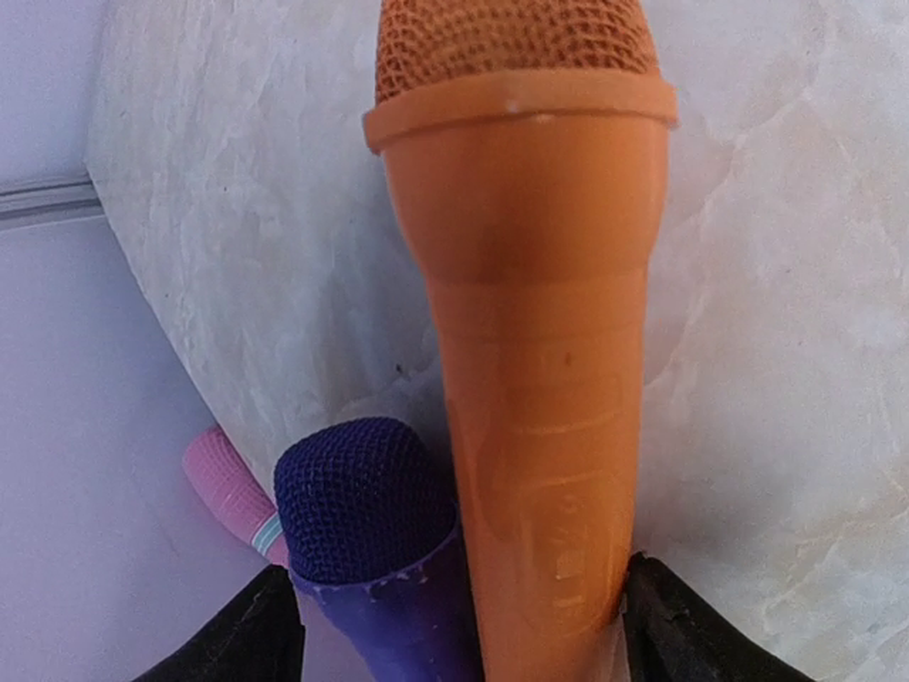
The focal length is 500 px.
If each half of the frame held a separate inventory, which half's inventory, left or right, would contain the pink microphone seen at x=216, y=469? Left.
The arm sets a ruler down so it separates the orange plastic microphone seen at x=519, y=124 from the purple microphone seen at x=367, y=510. Which side of the ruler is the orange plastic microphone seen at x=519, y=124 on in the image, left or right? Right.
If you rotated this photo by 180 degrees, would the orange plastic microphone seen at x=519, y=124 be the lower of the two, compared with the purple microphone seen at x=367, y=510? Yes.
If this picture were projected onto a screen, which side would the pink microphone seen at x=216, y=469 be on for the audience in front: left or right? Left.
From the camera's view, does putting your hand on the left side of the orange plastic microphone seen at x=519, y=124 and pushing move the orange plastic microphone seen at x=519, y=124 toward the purple microphone seen at x=367, y=510? No.
Scanning the photo bottom row first and moving up, which gets encountered later, the orange plastic microphone seen at x=519, y=124 or the purple microphone seen at x=367, y=510? The orange plastic microphone.
